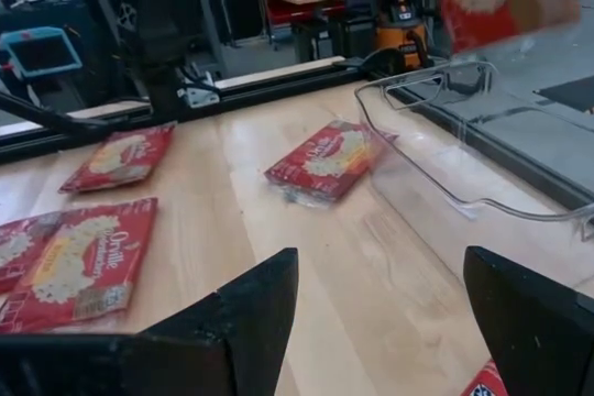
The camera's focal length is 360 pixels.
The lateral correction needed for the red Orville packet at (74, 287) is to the left.
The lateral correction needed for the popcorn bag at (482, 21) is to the right.
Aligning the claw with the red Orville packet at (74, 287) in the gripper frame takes 24.5 centimeters to the left and 12.1 centimeters down.
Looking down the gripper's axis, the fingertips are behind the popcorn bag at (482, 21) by 20.4 centimeters.
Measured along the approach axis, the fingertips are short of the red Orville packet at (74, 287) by 16.1 centimeters.
